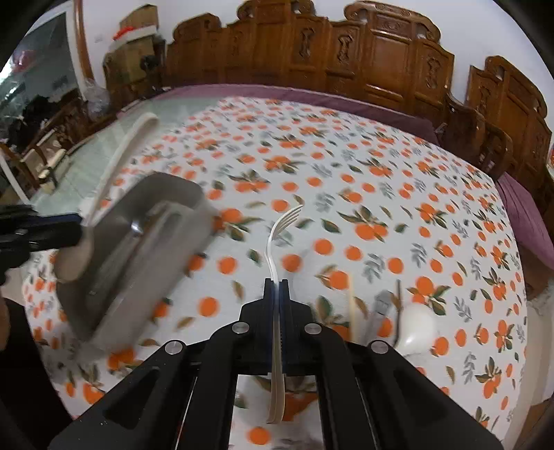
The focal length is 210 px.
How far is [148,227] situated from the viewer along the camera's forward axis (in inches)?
9.89

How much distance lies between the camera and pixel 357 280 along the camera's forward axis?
0.205 m

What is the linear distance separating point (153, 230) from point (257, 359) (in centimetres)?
24.4

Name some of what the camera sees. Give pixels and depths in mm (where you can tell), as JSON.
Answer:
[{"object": "small metal spoon", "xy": [380, 305], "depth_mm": 187}, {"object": "tray", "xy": [138, 249], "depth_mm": 232}, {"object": "white fork", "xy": [273, 267]}, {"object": "white spoon", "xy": [417, 327], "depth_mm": 151}, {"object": "chopstick", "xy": [352, 305], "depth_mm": 189}]

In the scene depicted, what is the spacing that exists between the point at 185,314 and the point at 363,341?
172 millimetres

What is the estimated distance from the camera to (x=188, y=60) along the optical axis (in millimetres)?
1170

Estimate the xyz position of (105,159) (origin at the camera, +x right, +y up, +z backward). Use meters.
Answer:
(-0.471, 0.204, -0.423)

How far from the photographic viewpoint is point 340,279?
0.679 ft

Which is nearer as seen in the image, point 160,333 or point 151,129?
point 151,129

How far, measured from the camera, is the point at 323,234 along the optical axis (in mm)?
242

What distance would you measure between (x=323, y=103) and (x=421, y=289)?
3.020ft

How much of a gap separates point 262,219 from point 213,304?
11.6 cm

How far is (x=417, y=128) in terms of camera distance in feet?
2.347

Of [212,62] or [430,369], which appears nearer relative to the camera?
[430,369]

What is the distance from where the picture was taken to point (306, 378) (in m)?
0.150

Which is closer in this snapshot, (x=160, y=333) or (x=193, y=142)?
(x=160, y=333)

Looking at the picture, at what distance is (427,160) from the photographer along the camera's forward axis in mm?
353

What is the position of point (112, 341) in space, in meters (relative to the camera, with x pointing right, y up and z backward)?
(-0.151, -0.099, -0.134)
